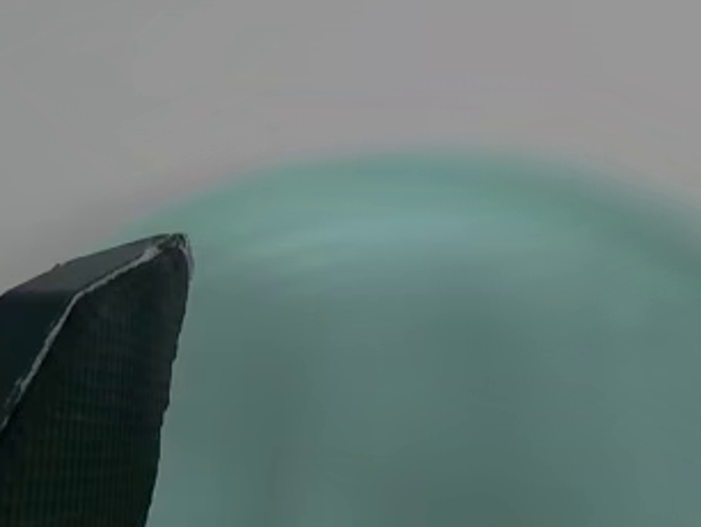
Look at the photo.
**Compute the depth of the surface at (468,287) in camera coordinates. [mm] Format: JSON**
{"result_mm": 211}

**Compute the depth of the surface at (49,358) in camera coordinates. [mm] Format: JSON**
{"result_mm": 71}

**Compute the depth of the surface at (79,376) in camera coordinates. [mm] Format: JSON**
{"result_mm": 76}

